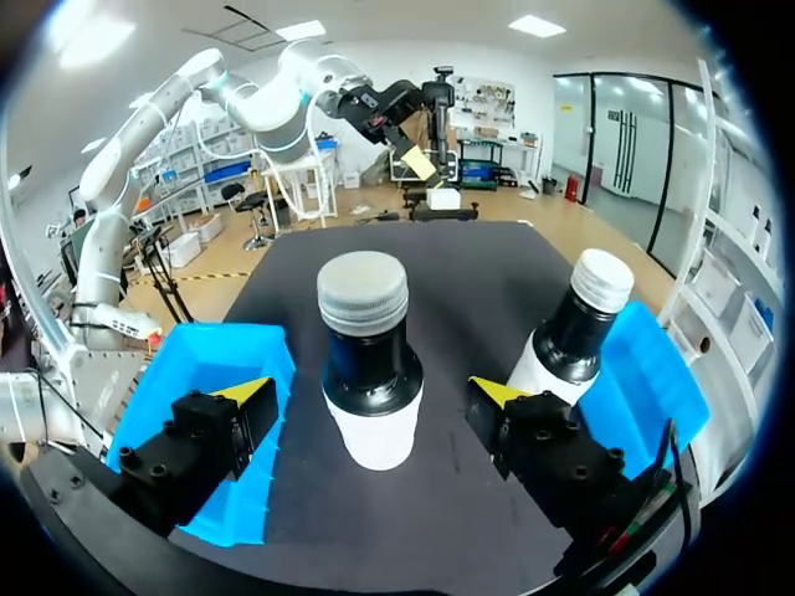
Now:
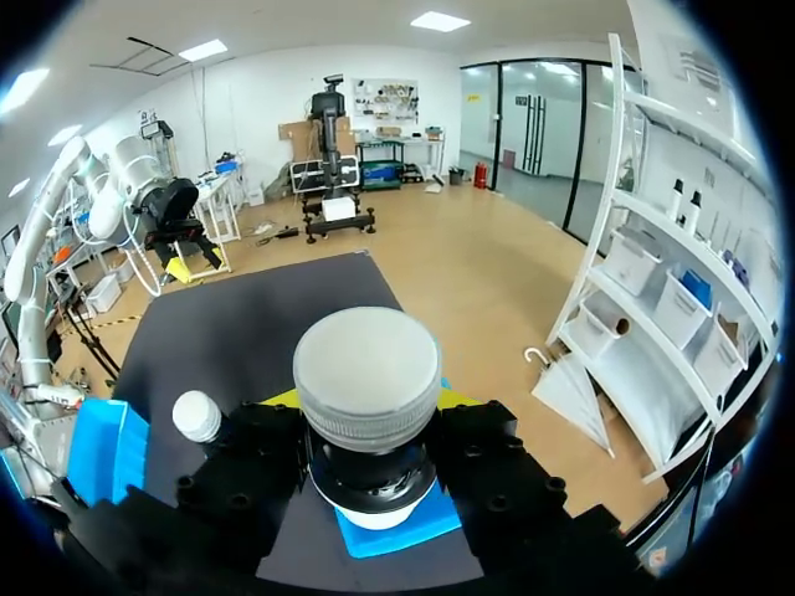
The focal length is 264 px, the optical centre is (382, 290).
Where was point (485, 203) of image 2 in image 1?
[575, 216]
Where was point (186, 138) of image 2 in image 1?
hidden
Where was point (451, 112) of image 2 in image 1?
[545, 120]
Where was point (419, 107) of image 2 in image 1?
[515, 111]
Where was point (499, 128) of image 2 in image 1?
[592, 141]
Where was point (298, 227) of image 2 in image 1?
[399, 213]
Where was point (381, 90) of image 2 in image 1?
[480, 89]
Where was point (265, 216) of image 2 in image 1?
[361, 199]
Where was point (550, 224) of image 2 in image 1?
[636, 245]
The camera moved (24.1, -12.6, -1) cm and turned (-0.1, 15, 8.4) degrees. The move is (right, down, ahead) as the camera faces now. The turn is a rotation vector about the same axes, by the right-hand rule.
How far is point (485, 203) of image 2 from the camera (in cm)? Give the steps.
Match in image 1: (575, 216)
Lens distortion: too large to triangulate
Depth by eye ≈ 330.1 cm
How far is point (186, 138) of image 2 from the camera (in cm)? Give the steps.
Match in image 1: hidden, so can't triangulate
Depth by eye ≈ 270.5 cm
